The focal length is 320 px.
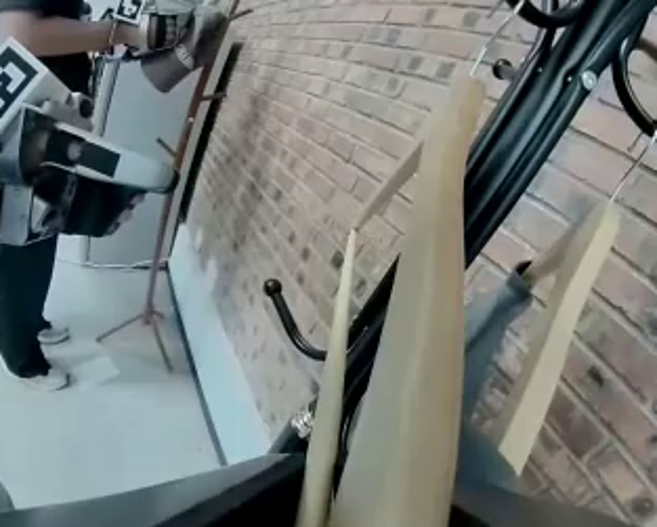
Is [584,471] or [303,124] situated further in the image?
[303,124]

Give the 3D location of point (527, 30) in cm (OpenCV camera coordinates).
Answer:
(33.7, -40.8, 43.4)

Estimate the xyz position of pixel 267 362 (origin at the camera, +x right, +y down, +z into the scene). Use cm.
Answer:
(-19.5, 31.3, 96.7)

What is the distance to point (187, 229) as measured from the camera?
71.99 inches

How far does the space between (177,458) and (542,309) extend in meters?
1.274

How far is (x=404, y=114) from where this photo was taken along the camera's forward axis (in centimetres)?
64.0

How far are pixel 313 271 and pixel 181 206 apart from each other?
4.564 feet

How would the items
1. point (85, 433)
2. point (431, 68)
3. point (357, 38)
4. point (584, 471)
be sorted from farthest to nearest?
point (85, 433), point (357, 38), point (431, 68), point (584, 471)

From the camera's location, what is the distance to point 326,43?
89.4cm

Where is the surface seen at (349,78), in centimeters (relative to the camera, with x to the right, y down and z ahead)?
(5.5, -49.0, 78.9)

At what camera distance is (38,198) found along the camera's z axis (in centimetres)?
20.5

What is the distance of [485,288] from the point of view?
1.549 feet

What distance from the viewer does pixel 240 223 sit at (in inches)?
47.96

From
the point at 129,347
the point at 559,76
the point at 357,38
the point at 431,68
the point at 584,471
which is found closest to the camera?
the point at 559,76

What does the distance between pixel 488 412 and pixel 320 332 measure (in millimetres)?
444

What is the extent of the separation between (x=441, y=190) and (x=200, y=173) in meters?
1.860

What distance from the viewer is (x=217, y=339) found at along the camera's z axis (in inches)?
49.62

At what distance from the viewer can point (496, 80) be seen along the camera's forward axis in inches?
18.96

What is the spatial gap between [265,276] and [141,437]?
2.697ft

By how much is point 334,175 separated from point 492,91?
0.415m

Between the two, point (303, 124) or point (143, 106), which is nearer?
point (303, 124)

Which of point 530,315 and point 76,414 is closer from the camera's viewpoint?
point 530,315

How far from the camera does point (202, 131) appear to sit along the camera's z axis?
5.595 ft
